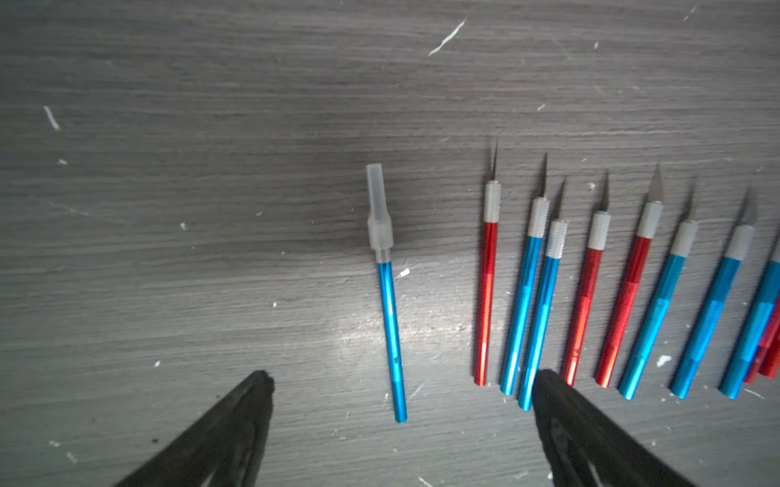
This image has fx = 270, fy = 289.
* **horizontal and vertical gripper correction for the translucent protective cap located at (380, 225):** left: 1cm, up: 3cm
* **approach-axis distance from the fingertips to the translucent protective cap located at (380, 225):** 6cm
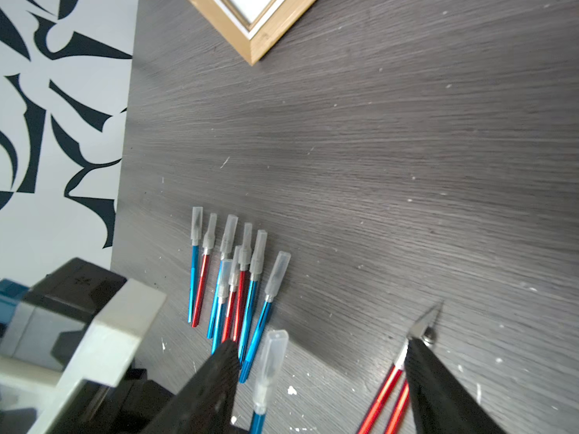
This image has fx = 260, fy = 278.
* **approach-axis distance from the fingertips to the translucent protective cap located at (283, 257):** 14cm
